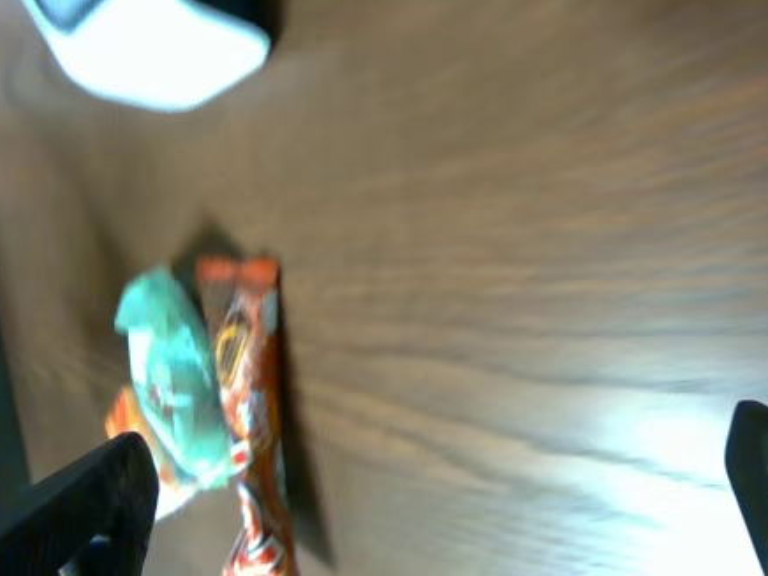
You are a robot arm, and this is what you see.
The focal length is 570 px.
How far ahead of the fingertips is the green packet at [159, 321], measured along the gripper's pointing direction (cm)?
approx. 17.3 centimetres
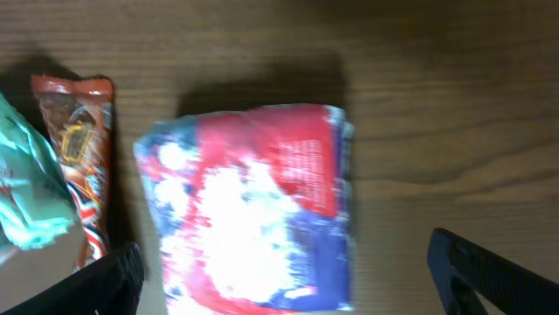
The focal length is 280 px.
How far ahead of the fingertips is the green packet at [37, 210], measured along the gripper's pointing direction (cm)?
approx. 8.3 centimetres
